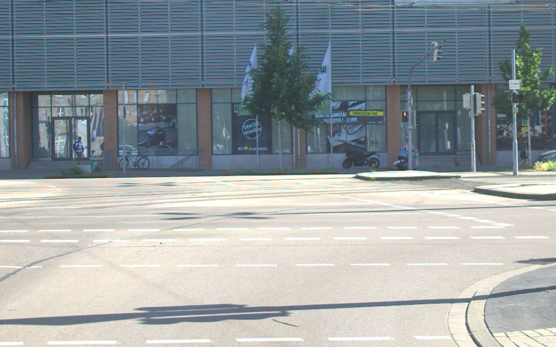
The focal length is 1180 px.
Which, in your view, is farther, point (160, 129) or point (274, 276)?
point (160, 129)

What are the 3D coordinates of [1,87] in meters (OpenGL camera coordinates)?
(-15.70, 4.86, -66.68)

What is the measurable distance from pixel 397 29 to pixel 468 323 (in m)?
56.9

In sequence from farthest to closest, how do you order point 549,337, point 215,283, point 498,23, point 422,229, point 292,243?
1. point 498,23
2. point 422,229
3. point 292,243
4. point 215,283
5. point 549,337

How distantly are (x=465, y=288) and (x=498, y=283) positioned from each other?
1.37 ft

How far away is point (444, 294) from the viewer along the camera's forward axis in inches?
471

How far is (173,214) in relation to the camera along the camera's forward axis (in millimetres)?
22260

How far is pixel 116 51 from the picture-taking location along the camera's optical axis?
218 ft

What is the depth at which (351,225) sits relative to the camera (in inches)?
780

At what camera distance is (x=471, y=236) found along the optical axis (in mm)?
17926

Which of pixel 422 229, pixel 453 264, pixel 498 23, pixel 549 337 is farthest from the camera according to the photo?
pixel 498 23

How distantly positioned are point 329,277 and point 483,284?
66.4 inches

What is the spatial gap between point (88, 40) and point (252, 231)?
49.7m

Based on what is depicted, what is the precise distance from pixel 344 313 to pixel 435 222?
1031 centimetres

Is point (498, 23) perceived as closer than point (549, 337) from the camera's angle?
No

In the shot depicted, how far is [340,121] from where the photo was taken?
66809mm

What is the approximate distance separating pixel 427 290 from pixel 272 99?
45429mm

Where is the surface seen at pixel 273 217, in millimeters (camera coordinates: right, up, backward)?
(-92, -801, -21358)

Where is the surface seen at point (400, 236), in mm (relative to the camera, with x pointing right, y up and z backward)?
(1854, -947, -17921)

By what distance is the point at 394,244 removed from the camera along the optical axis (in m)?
16.8

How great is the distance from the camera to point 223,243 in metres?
16.7

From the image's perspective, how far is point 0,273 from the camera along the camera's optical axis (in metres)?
13.2

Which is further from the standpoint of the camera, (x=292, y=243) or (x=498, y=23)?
(x=498, y=23)
